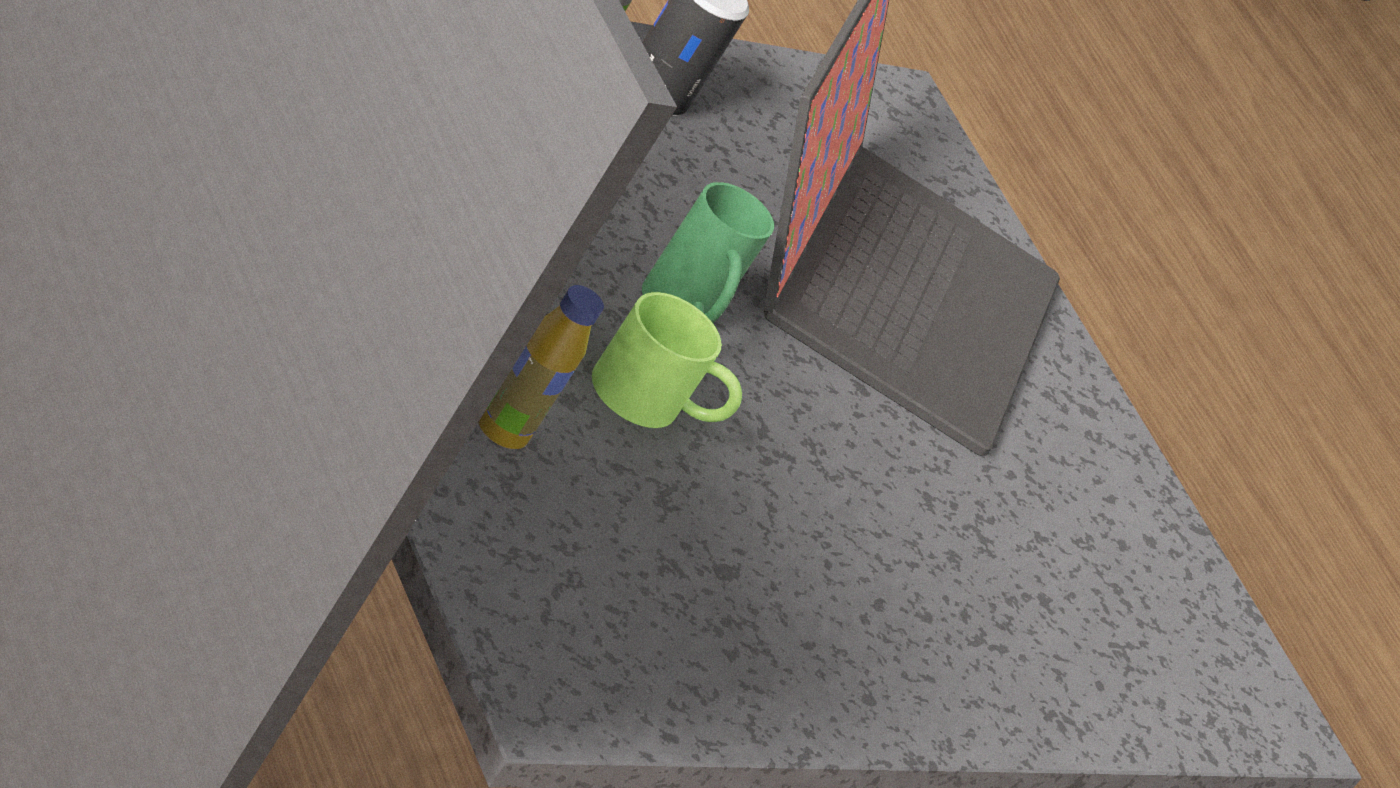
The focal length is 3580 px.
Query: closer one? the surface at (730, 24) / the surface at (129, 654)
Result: The surface at (129, 654).
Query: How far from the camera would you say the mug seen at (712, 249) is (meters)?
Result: 2.90 metres.
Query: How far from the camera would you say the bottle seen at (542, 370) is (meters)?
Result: 2.67 metres.
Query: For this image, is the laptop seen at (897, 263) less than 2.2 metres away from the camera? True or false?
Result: False.
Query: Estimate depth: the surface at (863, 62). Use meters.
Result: 3.15 metres.
